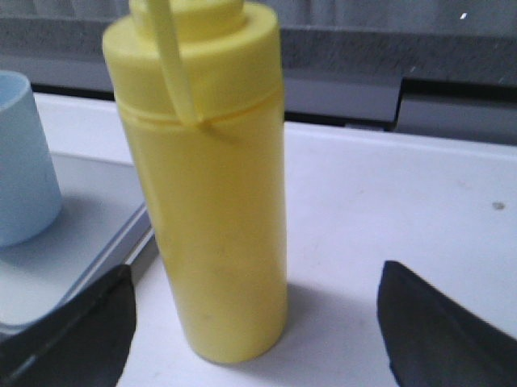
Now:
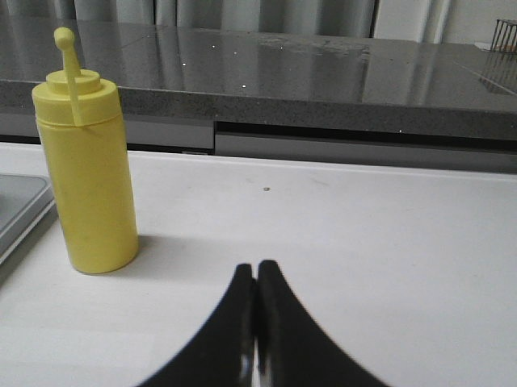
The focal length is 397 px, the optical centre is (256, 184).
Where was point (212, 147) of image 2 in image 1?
[393, 120]
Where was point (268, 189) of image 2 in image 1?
[502, 205]
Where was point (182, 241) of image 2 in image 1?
[360, 306]
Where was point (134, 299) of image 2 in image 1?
out of view
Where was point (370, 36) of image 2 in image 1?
out of view
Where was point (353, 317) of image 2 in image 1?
out of view
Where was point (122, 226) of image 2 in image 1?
[266, 300]
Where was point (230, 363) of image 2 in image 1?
on the gripper
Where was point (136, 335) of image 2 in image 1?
out of view
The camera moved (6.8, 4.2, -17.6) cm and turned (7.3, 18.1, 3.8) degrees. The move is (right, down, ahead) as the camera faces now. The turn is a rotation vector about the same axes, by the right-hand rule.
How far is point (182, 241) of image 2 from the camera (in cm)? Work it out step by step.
Same point in image 1: (360, 306)
Lens distortion: small
With the camera's turn undone = (360, 306) rotated by (-7.3, -18.1, -3.8) degrees = (244, 356)
Shift in y = 356 - 241 = 115 px
Pixels from centre = 356 - 184 = 172 px
Depth = (focal length * move down - pixels from centre * move ahead) / shift = (397 * 4.2 - 172 * (-17.6)) / 115 = (1667.4 - (-3027.2)) / 115 = 4694.6 / 115 = 40.8 cm
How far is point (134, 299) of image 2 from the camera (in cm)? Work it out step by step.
Same point in image 1: out of view, so can't triangulate
Depth: about 33.6 cm
